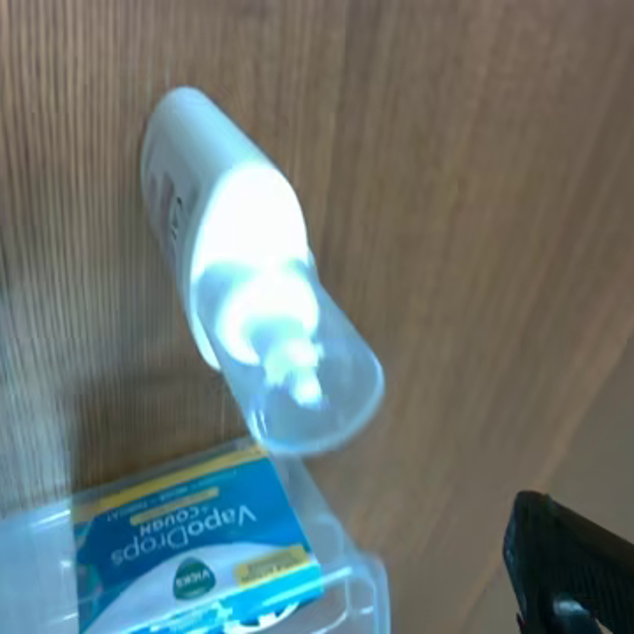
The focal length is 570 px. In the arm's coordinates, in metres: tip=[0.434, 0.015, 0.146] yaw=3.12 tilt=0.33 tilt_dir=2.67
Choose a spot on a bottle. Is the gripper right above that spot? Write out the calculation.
Bottle: pixel (277, 337)
Where the gripper would land: (108, 182)
Offset right in the image ≈ 0.022 m
Offset up in the image ≈ 0.009 m, ignoring height (the point only appears below the landing spot because of the viewpoint)
Image right, in the arm's axes = (cos(yaw), sin(yaw)) = (cos(3.12), sin(3.12)) = (-1.000, 0.022)
Image up, in the arm's axes = (-sin(yaw), cos(yaw)) = (-0.022, -1.000)
Move = offset right × image right + offset up × image up = 0.022 × (-1.000, 0.022) + 0.009 × (-0.022, -1.000) = (-0.022, -0.009) m
New position = tip + move = (0.434, 0.015) + (-0.022, -0.009) = (0.412, 0.006) m
Length of the move = √((-0.022)² + (-0.009)²) = 0.024 m
Lined up (within 0.02 m)? 0.024 ≥ 0.02, so no
